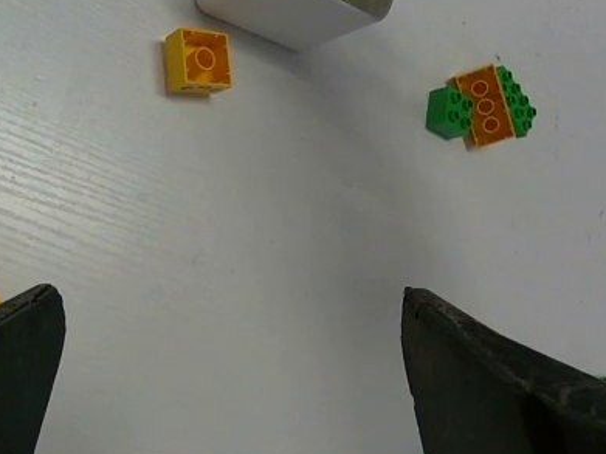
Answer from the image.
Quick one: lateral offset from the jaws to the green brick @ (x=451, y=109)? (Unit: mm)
right: 162
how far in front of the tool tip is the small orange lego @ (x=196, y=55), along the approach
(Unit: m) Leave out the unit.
0.212
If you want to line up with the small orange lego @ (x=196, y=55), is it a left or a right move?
left
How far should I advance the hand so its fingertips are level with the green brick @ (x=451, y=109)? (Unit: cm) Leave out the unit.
30.2
